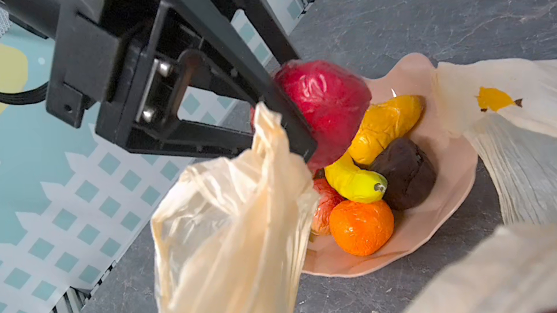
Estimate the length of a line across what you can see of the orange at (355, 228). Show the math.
Real span ≈ 5.8 cm
Endpoints: (330, 228), (393, 228)
Apparent span = 393 - 330 = 63 px
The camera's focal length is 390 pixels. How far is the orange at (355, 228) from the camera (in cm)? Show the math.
Depth = focal length · real span / apparent span = 390 · 5.8 / 63 = 35.9 cm
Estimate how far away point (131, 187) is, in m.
0.729
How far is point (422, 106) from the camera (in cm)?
40.7
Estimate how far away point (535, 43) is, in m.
0.410
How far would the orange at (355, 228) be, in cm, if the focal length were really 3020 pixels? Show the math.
Depth = focal length · real span / apparent span = 3020 · 5.8 / 63 = 278.0 cm
